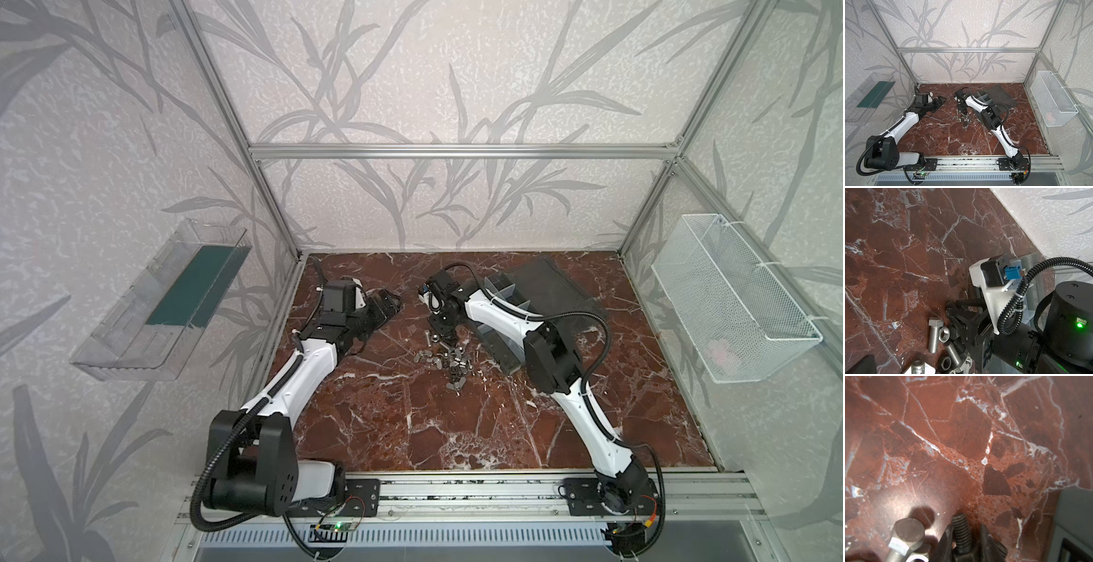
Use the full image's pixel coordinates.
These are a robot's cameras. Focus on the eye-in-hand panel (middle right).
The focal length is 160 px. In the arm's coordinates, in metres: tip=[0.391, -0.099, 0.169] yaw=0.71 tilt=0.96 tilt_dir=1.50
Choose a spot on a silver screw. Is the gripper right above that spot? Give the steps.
Silver screw: at (934, 335)
Going straight down, the gripper lands at: (868, 331)
Error right in the picture ≈ 0.093 m
Error up in the picture ≈ -0.014 m
Picture right, in the arm's axes = (cos(yaw), sin(yaw)) = (cos(0.71), sin(0.71)) = (0.758, 0.652)
Picture up, in the arm's axes = (-sin(yaw), cos(yaw)) = (-0.652, 0.758)
Move = error right × picture right + error up × picture up = 0.093 × (0.758, 0.652) + (-0.014) × (-0.652, 0.758) = (0.080, 0.050) m
Goal = tip + move = (0.391, -0.099) + (0.080, 0.050) = (0.471, -0.049) m
Length of the move = √(0.080² + 0.050²) = 0.094 m
Lined up (within 0.02 m)? 0.094 ≥ 0.02, so no
